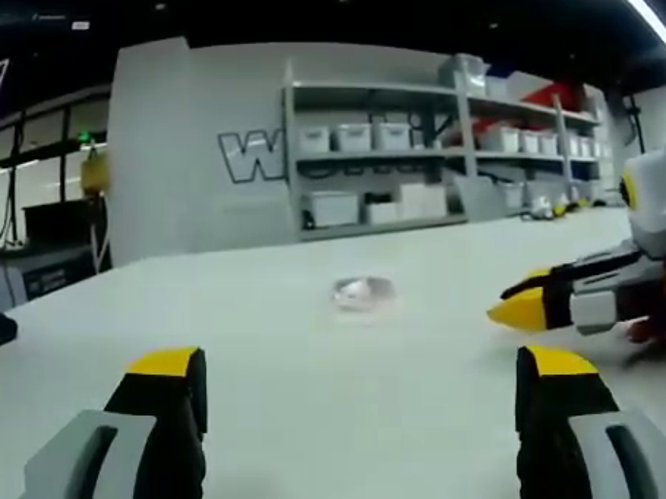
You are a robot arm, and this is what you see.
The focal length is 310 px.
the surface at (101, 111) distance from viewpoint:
2.469 m
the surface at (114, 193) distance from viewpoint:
2.205 m
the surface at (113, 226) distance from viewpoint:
2.218 m
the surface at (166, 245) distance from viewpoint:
2.424 m
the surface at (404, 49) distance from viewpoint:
2.932 m
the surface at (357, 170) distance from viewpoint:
2.888 m
